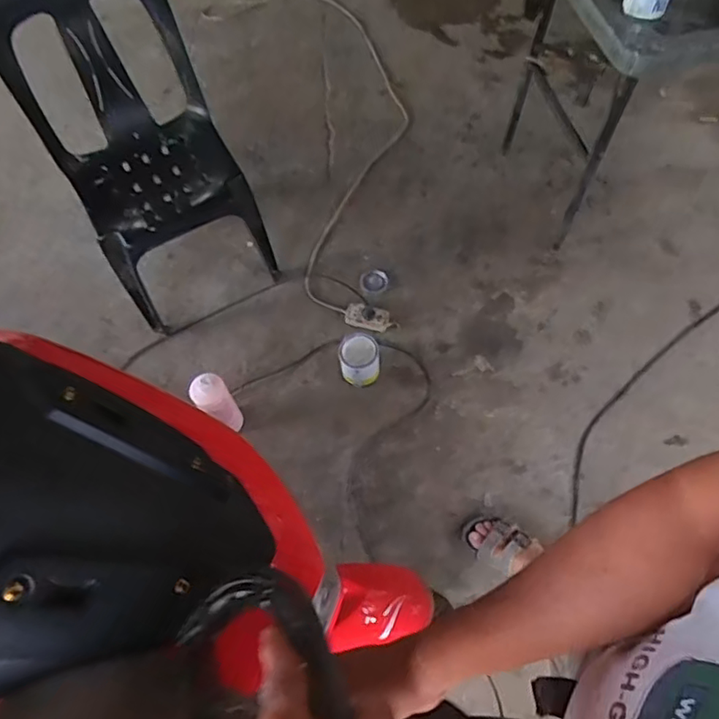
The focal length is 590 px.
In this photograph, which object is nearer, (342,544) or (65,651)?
(65,651)

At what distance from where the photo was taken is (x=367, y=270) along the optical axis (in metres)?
1.725

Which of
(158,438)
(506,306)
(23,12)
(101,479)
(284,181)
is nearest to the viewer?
(101,479)

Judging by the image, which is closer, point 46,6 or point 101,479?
point 101,479

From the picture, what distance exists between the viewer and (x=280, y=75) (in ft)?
6.754

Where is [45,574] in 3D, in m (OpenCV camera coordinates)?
(-0.223, 0.153, 0.417)

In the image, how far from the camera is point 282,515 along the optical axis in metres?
0.692

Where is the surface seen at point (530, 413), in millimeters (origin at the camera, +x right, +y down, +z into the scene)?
(432, 137, 1478)

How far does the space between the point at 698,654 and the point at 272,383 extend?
50.35 inches

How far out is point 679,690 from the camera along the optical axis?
316 mm

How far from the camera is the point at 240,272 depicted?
1663 millimetres

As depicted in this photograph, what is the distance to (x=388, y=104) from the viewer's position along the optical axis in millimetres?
1936

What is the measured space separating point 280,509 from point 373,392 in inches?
32.73

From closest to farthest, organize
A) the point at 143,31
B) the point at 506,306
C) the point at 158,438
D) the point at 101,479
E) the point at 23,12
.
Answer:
the point at 101,479 → the point at 158,438 → the point at 23,12 → the point at 506,306 → the point at 143,31

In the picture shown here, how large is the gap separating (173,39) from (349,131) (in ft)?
2.133

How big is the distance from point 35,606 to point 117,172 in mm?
1246

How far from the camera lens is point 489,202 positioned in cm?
163.4

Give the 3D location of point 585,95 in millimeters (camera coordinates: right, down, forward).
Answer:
(739, -863, 1915)

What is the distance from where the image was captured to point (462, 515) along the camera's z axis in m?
1.377

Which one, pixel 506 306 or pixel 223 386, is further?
pixel 506 306

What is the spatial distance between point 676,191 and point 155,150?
4.932 feet

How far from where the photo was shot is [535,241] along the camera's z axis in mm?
1676

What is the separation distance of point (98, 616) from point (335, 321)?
3.996 feet
